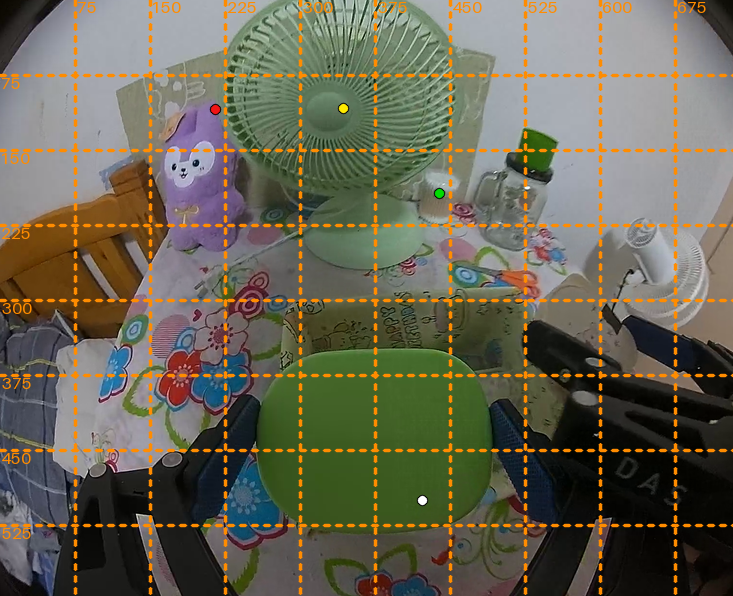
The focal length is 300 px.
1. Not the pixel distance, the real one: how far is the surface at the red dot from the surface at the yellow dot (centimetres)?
26.6
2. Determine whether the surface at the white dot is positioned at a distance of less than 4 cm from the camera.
Nope
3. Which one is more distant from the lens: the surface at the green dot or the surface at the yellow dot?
surface at the green dot
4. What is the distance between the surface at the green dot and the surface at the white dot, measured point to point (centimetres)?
41.3
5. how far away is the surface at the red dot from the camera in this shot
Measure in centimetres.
32.1
